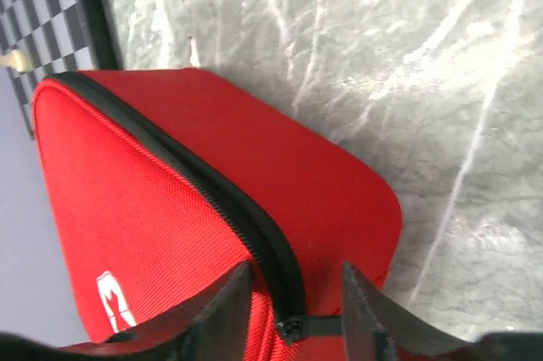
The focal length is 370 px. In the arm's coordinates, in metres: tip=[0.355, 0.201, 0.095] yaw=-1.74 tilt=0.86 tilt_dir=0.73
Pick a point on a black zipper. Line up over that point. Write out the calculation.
Black zipper: at (236, 203)
Spot straight below the gripper: (296, 270)
Gap right in the picture ≈ -0.024 m
Gap up in the picture ≈ 0.025 m
Picture right, in the arm's axes = (cos(yaw), sin(yaw)) = (cos(-1.74), sin(-1.74)) = (-0.168, -0.986)
Picture up, in the arm's axes = (-sin(yaw), cos(yaw)) = (0.986, -0.168)
Move = gap right * picture right + gap up * picture up = -0.024 * (-0.168, -0.986) + 0.025 * (0.986, -0.168) = (0.029, 0.019) m
Goal = tip + move = (0.355, 0.201) + (0.029, 0.019) = (0.384, 0.220) m
Distance to move = sqrt(0.029^2 + 0.019^2) = 0.035 m
Lined up before moving (within 0.02 m)? 0.035 >= 0.02, so no
